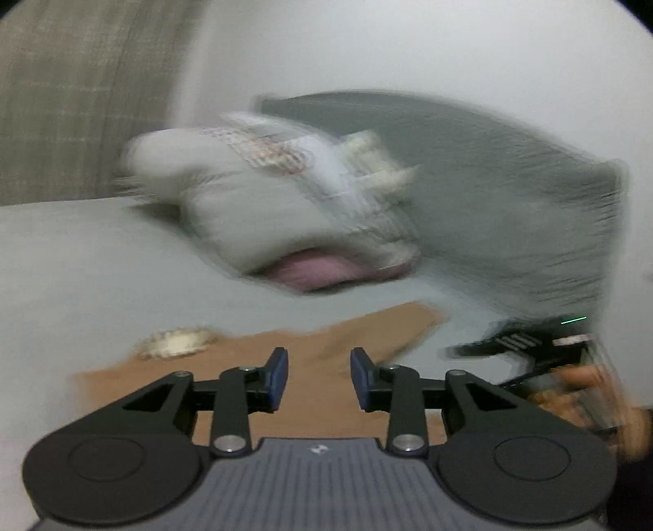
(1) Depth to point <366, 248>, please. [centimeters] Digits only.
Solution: 73.7
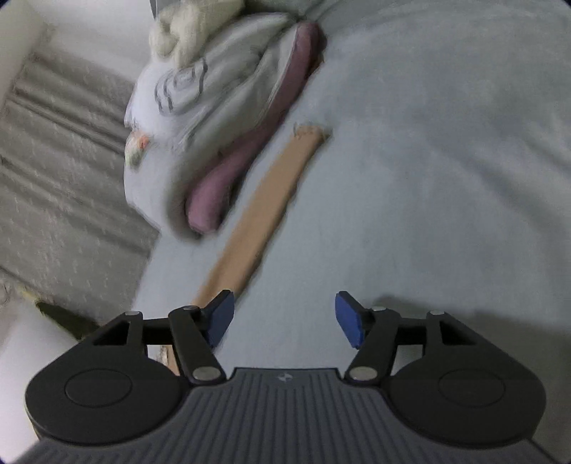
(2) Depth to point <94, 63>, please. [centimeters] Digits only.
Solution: 161.3
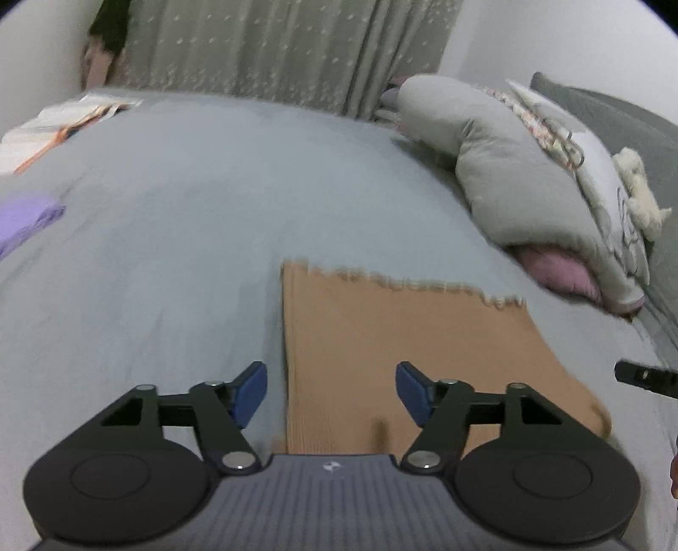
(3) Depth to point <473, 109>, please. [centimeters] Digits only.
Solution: 64.3
